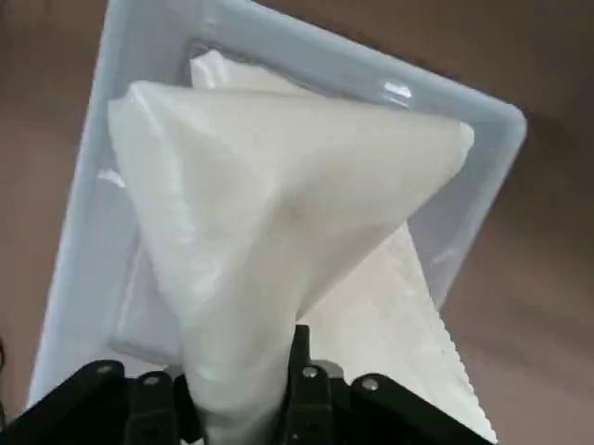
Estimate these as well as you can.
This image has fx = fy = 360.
From the lens, pixel (173,120) is about 4.6 in away.
Of pixel (504,209) and the cloth at (279,213), the one with the larger depth is pixel (504,209).
The box at (279,60) lies at roughly 10.9 in from the camera.
Pixel (419,44) lies at roughly 11.2 in from the camera.
The photo places pixel (144,221) at a depth of 4.7 in.
The photo places pixel (513,164) at a depth of 12.1 in.
